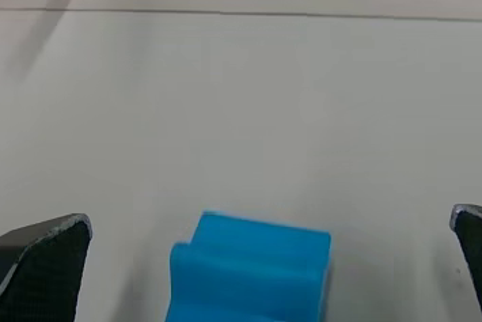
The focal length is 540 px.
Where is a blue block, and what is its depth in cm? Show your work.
Location: (247, 298)
Opposite edges: (170, 285), (324, 311)
Size in pixels = sqrt((324 - 170)^2 + (311 - 285)^2) = 156 px
True size ≈ 3.1 cm
Depth = focal length * true size / size in pixels = 540 * 3.1 / 156 = 10.7 cm
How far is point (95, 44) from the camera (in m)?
0.194
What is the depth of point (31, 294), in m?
0.073
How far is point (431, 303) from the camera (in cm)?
11.6
